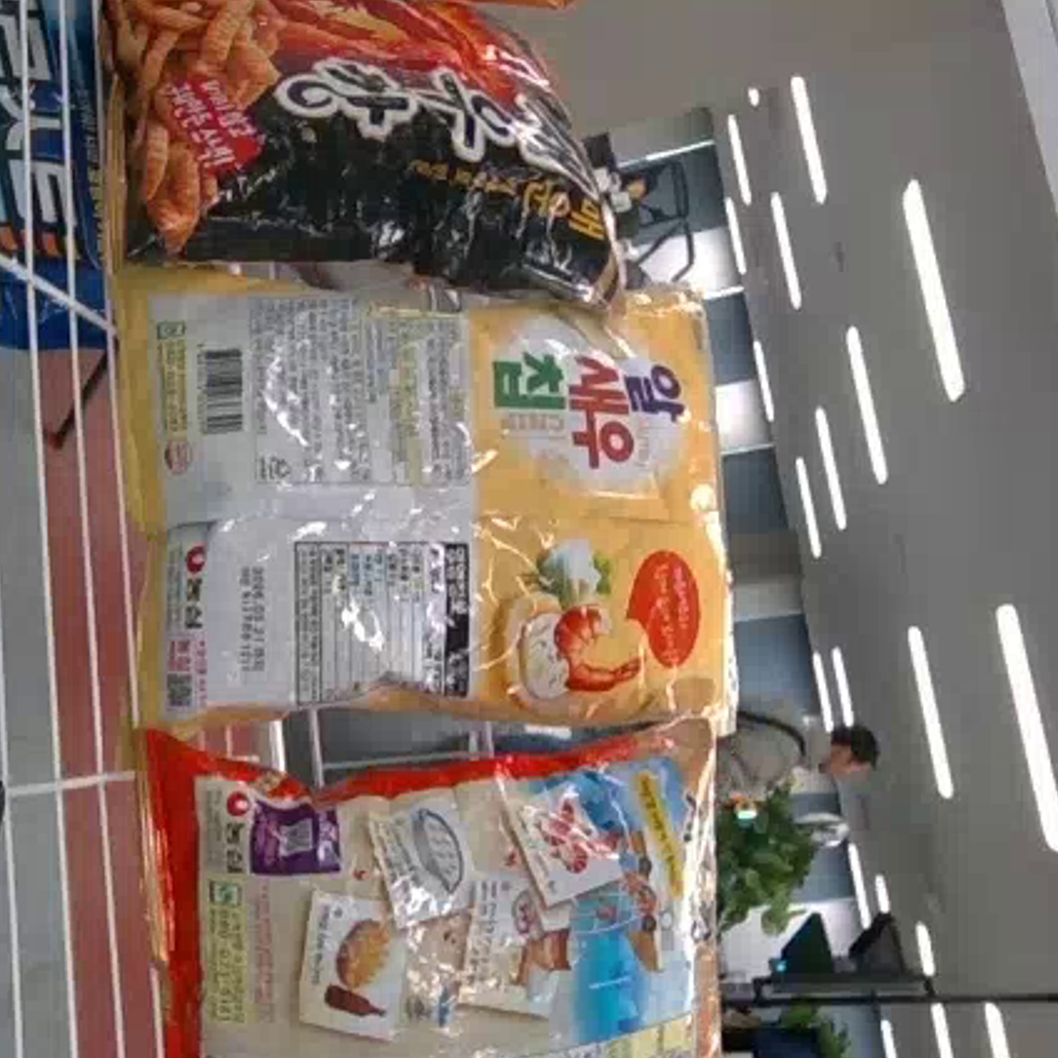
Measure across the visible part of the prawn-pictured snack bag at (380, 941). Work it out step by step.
Real span ~ 18.3 cm
Endpoints: (160, 947), (708, 934)
Apparent span = sqrt((708 - 160)**2 + (947 - 934)**2) = 548 px
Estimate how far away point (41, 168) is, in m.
0.408
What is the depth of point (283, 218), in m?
0.340
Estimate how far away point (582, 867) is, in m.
0.319
